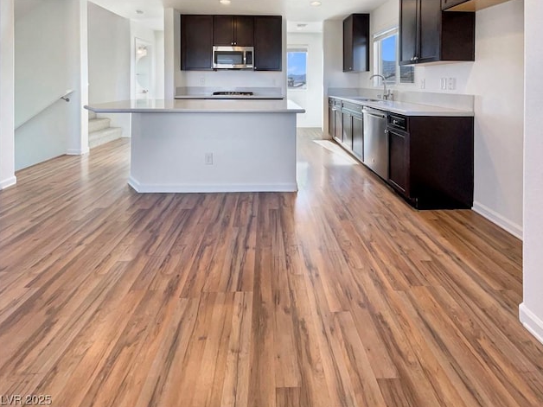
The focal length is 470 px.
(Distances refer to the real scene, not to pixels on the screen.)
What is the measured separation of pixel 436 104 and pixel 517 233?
1.95 metres

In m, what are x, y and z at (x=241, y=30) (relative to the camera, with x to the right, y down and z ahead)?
(-0.51, -2.94, 8.04)

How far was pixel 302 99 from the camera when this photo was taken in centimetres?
1192

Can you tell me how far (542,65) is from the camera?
1.90 meters

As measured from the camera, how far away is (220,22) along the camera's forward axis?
799 cm

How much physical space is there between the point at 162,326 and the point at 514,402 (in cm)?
139

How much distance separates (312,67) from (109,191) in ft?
26.3

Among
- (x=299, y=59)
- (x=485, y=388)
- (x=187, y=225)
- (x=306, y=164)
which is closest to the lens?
(x=485, y=388)

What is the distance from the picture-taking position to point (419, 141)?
4140mm

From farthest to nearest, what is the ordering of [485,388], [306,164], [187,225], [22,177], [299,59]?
[299,59], [306,164], [22,177], [187,225], [485,388]

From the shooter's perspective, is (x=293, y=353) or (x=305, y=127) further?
(x=305, y=127)

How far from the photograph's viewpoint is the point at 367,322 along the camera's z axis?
83.1 inches

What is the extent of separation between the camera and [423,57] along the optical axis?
4.54 metres

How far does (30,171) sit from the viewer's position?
5.93m

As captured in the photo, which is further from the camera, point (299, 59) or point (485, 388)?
point (299, 59)

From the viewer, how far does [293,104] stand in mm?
5207

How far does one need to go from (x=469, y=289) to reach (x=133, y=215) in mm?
2713

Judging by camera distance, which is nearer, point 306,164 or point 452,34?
point 452,34

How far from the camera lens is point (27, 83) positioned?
703 cm

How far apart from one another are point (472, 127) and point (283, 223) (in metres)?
1.89

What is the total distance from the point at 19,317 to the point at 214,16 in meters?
6.89

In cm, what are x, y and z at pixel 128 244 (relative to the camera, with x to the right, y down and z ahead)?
(-97, 28, 321)

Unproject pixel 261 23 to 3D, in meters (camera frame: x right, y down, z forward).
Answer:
(-0.17, -3.06, 8.03)
